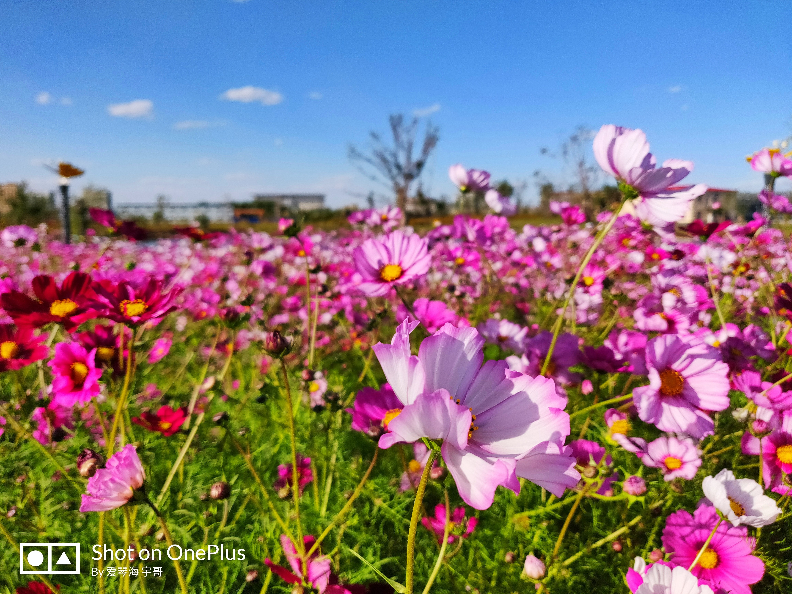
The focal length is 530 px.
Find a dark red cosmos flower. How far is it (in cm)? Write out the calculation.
Pixel: (134, 302)
Endpoints: (94, 302), (172, 302)
Apparent size = 172 - 94 = 78 px
True size: about 5.8 cm
Distance from the camera = focal length * true size / apparent size = 530 * 5.8 / 78 = 39.4 cm
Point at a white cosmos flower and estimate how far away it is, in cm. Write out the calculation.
Pixel: (740, 500)
Endpoints: (704, 479), (774, 519)
Apparent size = sqrt((774 - 704)^2 + (519 - 479)^2) = 81 px
True size: about 5.5 cm
Distance from the camera = focal length * true size / apparent size = 530 * 5.5 / 81 = 36.0 cm
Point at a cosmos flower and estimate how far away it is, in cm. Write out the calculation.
Pixel: (682, 386)
Endpoints: (681, 336), (683, 432)
Apparent size = sqrt((683 - 681)^2 + (432 - 336)^2) = 96 px
True size: about 7.6 cm
Distance from the camera = focal length * true size / apparent size = 530 * 7.6 / 96 = 42.0 cm
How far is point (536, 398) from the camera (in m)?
0.254
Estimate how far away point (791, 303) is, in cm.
51.7
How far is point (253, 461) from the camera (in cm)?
58.4
